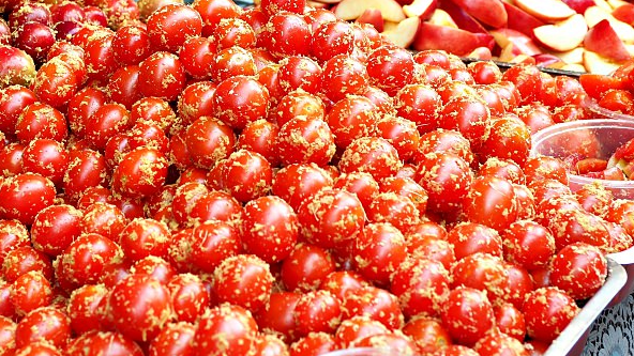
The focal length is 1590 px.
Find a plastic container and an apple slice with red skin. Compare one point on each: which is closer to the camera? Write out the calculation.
Plastic container: pixel (607, 143), depth: about 121.1 cm
Apple slice with red skin: pixel (450, 40), depth: about 146.8 cm
Comparison: 121.1 < 146.8
Closer: plastic container
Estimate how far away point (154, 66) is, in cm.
117.4
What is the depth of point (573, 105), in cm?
126.4
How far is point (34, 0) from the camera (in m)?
1.352
